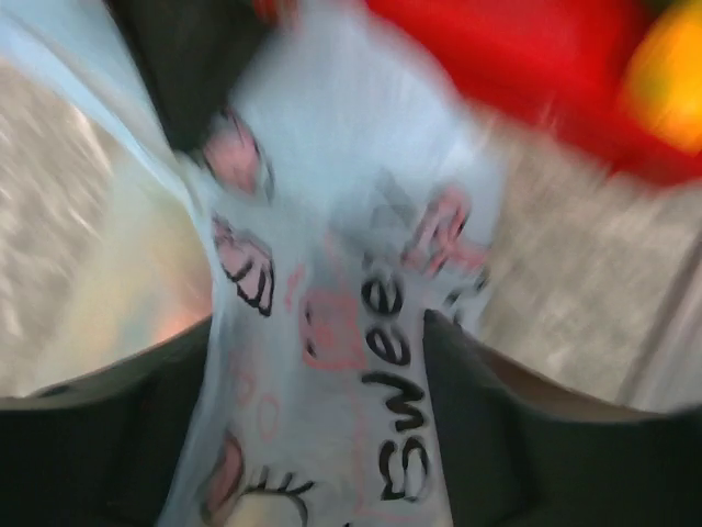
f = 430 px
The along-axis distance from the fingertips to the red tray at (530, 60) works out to 15 centimetres.
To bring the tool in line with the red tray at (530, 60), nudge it right.
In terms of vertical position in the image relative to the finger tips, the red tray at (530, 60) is further up.
